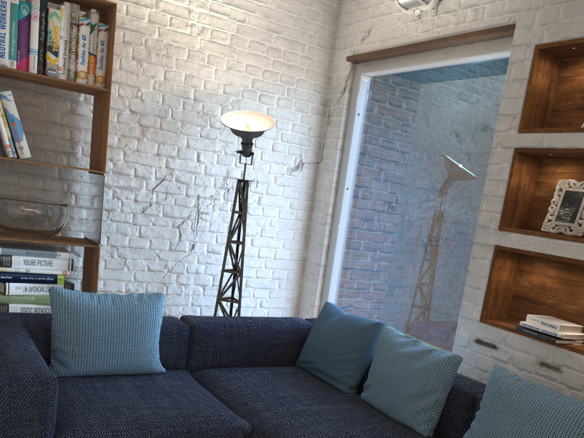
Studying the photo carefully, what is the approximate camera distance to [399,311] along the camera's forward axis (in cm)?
385

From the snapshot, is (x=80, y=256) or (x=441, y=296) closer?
(x=441, y=296)

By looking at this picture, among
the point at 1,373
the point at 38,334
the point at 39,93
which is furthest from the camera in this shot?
the point at 39,93

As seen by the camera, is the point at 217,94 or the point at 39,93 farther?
the point at 217,94

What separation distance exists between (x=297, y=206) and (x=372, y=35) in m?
1.22

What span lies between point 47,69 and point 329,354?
6.71ft

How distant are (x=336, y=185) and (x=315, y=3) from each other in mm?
1209

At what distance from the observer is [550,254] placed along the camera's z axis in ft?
8.67

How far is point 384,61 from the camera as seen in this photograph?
13.7ft

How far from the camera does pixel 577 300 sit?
268cm

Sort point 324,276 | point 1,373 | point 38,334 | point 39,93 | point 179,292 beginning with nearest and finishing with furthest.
point 1,373, point 38,334, point 39,93, point 179,292, point 324,276

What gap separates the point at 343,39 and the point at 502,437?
314 centimetres

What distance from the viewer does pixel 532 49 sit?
2896mm

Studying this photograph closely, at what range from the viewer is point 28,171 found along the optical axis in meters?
3.73

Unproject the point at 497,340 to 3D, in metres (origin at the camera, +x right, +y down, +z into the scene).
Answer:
(0.96, 0.56, 2.82)

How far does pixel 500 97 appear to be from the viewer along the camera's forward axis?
3.38 metres

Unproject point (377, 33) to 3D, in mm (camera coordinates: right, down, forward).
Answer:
(548, -1154, 4217)

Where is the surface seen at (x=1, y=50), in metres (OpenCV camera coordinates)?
(-1.41, -0.80, 3.32)

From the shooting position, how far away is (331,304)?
138 inches

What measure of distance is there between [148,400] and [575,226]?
1.96 metres

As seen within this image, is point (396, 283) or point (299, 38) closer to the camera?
point (396, 283)

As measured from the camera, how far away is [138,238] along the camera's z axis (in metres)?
4.07

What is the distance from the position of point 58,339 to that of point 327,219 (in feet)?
7.24
